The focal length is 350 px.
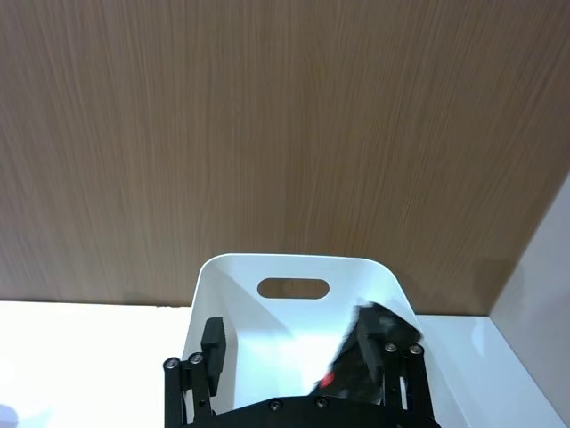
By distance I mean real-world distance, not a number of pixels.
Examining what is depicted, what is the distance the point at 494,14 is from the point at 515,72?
0.056 m

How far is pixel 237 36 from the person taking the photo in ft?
0.938

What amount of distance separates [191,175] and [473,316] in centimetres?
42.2

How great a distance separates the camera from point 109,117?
0.318 m

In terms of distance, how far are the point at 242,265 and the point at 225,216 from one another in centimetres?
5.6

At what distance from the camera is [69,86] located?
303 millimetres

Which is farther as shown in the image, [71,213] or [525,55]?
[71,213]

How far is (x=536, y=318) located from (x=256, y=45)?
0.420 m

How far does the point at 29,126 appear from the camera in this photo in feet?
1.050

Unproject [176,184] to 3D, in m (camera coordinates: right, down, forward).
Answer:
(-0.108, -0.031, 0.357)

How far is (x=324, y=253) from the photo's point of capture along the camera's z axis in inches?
16.21

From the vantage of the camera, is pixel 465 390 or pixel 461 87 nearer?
pixel 461 87

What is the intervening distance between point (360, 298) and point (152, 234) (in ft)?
0.792

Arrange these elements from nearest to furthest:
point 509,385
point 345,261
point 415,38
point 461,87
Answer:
point 415,38 < point 461,87 < point 345,261 < point 509,385

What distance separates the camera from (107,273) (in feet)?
1.369

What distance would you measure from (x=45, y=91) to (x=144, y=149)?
9.3 centimetres

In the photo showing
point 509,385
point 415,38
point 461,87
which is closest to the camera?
point 415,38

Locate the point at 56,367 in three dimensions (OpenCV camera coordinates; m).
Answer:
(-0.236, 0.159, 0.361)

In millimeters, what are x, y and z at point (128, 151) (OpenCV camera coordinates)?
(-149, -61, 336)

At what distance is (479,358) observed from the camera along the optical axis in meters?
0.424

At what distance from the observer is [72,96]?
12.10 inches

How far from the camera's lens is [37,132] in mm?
323

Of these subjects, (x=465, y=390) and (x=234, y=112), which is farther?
(x=465, y=390)
